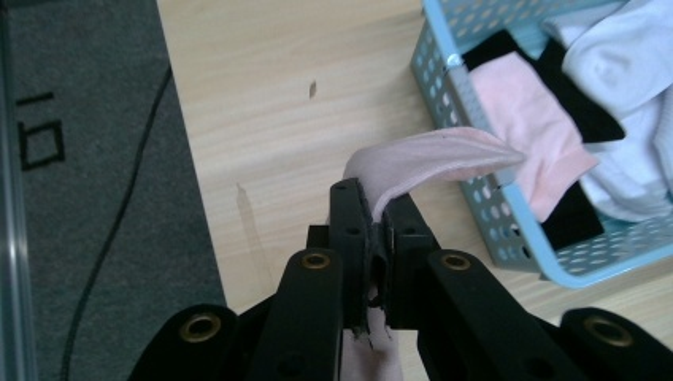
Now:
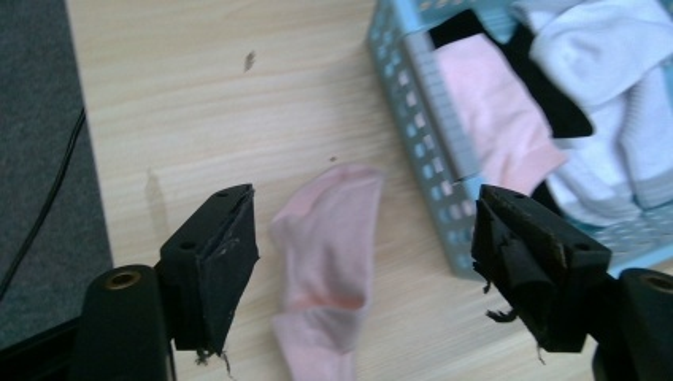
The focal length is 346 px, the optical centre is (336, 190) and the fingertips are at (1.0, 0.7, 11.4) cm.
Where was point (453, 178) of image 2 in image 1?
[491, 185]
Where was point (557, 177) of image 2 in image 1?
[590, 177]
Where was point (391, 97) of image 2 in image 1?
[435, 114]
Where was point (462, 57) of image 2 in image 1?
[497, 76]
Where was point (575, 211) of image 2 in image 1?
[608, 209]
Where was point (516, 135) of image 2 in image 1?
[549, 143]
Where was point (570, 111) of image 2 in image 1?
[601, 118]
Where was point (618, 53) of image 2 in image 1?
[647, 61]
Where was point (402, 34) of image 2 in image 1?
[444, 65]
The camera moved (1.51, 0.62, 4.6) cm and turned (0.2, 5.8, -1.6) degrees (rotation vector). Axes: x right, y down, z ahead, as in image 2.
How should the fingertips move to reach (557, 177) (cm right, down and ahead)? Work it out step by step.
Same point in image 1: (590, 177)
Lens distortion: small
Without the rotation = (590, 177) rotated by (-0.2, -5.8, 1.6) degrees = (540, 185)
Parallax in x = 540 - 557 = -17 px
Pixels from centre = 540 - 336 = 204 px
Depth = (focal length · move right - pixels from centre · move ahead) / parallax = (346 · 1.51 - 204 · 4.6) / (-17) = (522.46 - 938.4) / (-17) = -415.94 / (-17) = 24.5 cm
Right of the camera ≈ 15.8 cm
Down from the camera ≈ -1.0 cm
Offset = (right, down, depth) - fingertips = (15.8, -1.0, 24.5) - (1.0, 0.7, 11.4) = (14.8, -1.7, 13.1) cm
Would closing now pinch that exact spot? no
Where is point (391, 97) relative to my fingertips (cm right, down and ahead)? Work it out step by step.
Same point in image 1: (435, 114)
Lens distortion: small
Without the rotation = (435, 114) rotated by (-0.2, -5.8, 1.6) degrees = (400, 119)
Parallax in y = 119 - 97 = 22 px
Pixels from centre = 119 - 190 = -71 px
Depth = (focal length · move down - pixels from centre · move ahead) / parallax = (346 · 0.62 - (-71) · 4.6) / 22 = (214.52 - (-326.6)) / 22 = 541.12 / 22 = 24.6 cm
Right of the camera = (x - centre x) · depth / focal length = (391 - 336) · 24.6 / 346 = 3.9 cm
Down from the camera = (y - centre y) · depth / focal length = (97 - 190) · 24.6 / 346 = -6.6 cm
Offset = (right, down, depth) - fingertips = (3.9, -6.6, 24.6) - (1.0, 0.7, 11.4) = (2.9, -7.3, 13.2) cm
Would closing now pinch that exact spot? no
